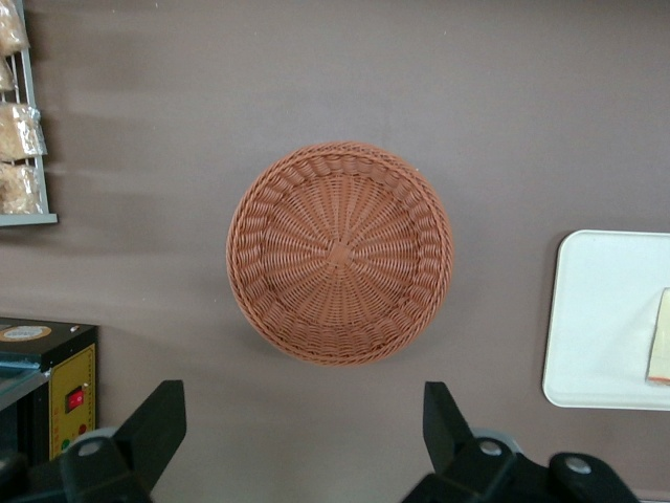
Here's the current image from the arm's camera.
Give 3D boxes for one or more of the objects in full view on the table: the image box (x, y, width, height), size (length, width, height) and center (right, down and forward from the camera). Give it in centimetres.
- brown wicker basket: [227, 143, 226, 222], [28.2, 28.2, 6.1], [0.8, 0.5, 55.0] cm

